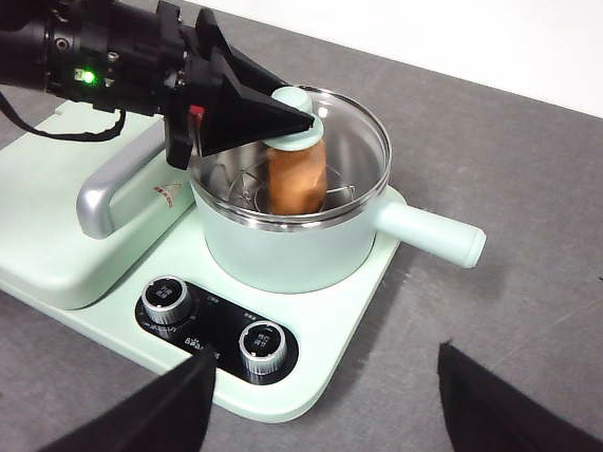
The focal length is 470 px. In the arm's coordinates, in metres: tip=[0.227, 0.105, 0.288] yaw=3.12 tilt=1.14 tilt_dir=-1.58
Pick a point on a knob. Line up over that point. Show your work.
Knob: pixel (262, 343)
Where the gripper would land: below the image
Offset right in the image: about -0.048 m
Offset up in the image: about 0.119 m
Image right, in the arm's axes = (cos(yaw), sin(yaw)) = (cos(3.12), sin(3.12)) = (-1.000, 0.022)
Image up, in the arm's axes = (-sin(yaw), cos(yaw)) = (-0.022, -1.000)
Move = offset right * image right + offset up * image up = -0.048 * (-1.000, 0.022) + 0.119 * (-0.022, -1.000) = (0.045, -0.120) m
New position = tip + move = (0.227, 0.105) + (0.045, -0.120) = (0.272, -0.015) m
Distance to move = sqrt(0.045^2 + (-0.120)^2) = 0.128 m
Lined up to begin with (within 0.02 m)? 0.128 >= 0.02, so no
